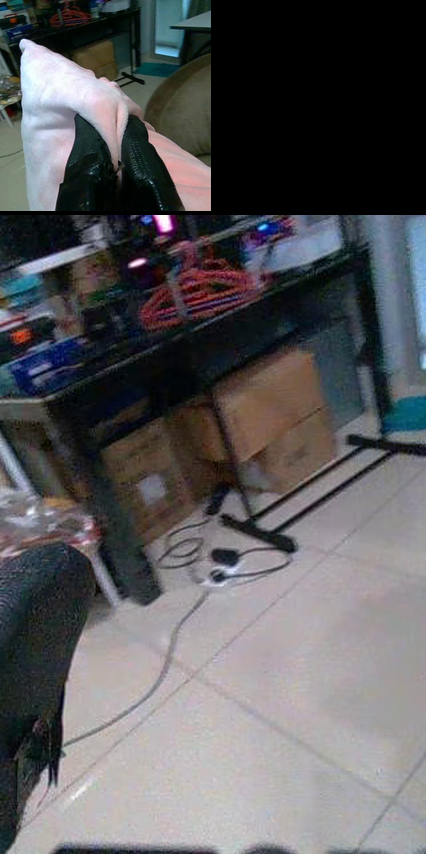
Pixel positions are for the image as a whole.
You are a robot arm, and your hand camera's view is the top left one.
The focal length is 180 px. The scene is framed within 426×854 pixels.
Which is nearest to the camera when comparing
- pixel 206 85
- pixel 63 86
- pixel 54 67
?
pixel 63 86

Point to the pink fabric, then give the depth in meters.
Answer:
(59,101), 0.103 meters

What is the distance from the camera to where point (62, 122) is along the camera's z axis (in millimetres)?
110

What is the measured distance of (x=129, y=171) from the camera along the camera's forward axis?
6.1 cm

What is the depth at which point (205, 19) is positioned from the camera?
93.0 cm

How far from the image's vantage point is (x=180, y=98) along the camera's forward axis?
584mm

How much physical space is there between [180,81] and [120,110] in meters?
0.581

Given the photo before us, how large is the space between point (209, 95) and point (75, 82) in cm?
59.2

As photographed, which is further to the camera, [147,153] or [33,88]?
[33,88]

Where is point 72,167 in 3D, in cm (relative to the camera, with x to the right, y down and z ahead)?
(-1.1, 2.1, 6.1)

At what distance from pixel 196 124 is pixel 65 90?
59.6 cm

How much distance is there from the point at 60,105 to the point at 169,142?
0.315 ft

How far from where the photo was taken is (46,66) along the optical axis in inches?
5.45

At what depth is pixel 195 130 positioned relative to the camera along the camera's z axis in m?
0.608

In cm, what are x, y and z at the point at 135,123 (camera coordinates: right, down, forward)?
(1.3, 0.8, 7.8)

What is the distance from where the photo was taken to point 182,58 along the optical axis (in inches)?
38.46

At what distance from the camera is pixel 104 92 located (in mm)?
84

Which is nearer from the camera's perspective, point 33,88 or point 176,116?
point 33,88
